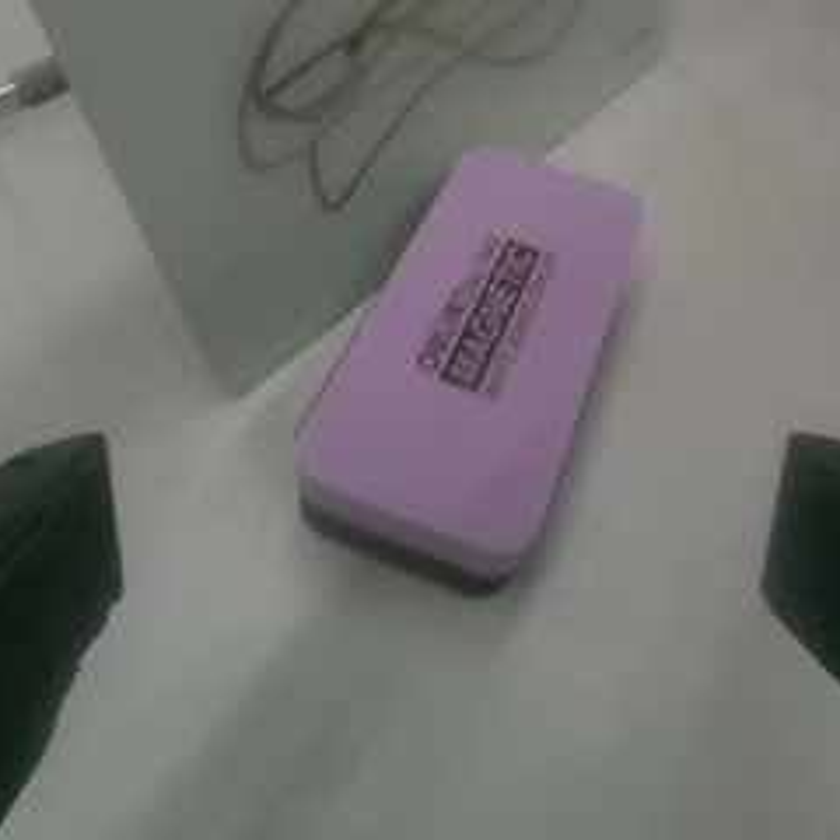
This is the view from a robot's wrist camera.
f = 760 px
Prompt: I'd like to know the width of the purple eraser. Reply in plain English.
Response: I'd estimate 2.0 inches.

